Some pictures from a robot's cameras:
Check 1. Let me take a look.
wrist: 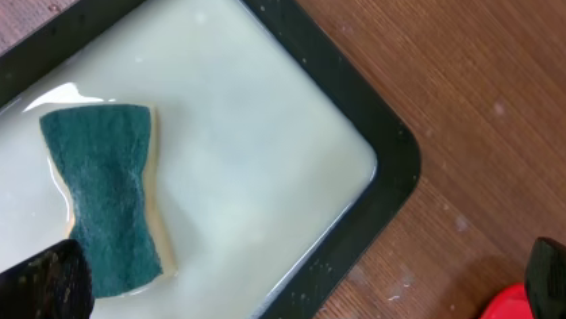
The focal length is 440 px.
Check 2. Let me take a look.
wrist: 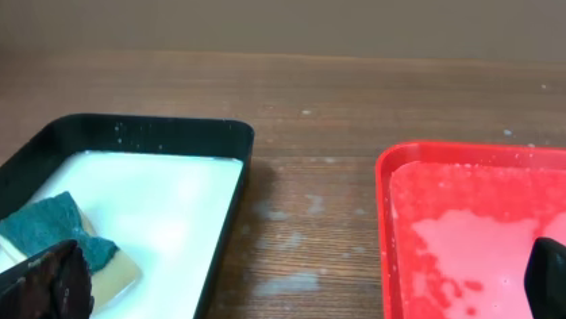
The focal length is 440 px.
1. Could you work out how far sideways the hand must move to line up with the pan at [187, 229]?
Left 0.091 m.
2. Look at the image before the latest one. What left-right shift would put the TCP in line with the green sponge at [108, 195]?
Left 0.091 m.
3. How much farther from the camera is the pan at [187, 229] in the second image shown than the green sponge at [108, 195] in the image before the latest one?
0.127 m.
